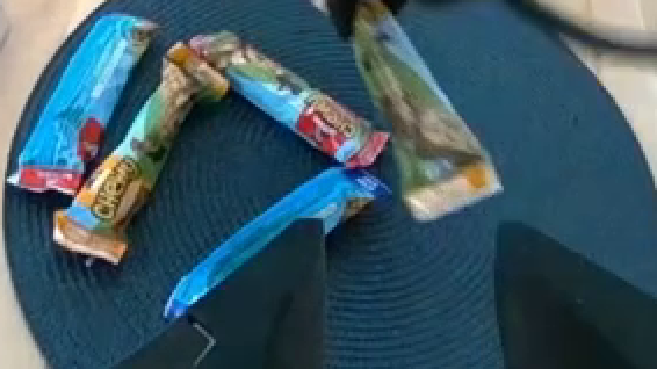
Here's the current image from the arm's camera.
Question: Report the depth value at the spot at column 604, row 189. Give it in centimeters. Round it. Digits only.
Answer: 46

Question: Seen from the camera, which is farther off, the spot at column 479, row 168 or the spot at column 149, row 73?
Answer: spot at column 149, row 73

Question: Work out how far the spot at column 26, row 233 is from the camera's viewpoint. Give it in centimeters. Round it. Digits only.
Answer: 38

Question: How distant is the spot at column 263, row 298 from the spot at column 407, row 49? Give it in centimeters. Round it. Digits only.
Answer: 27

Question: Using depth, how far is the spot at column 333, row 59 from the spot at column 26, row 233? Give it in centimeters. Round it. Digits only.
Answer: 21

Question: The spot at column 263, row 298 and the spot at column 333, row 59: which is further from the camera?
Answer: spot at column 333, row 59

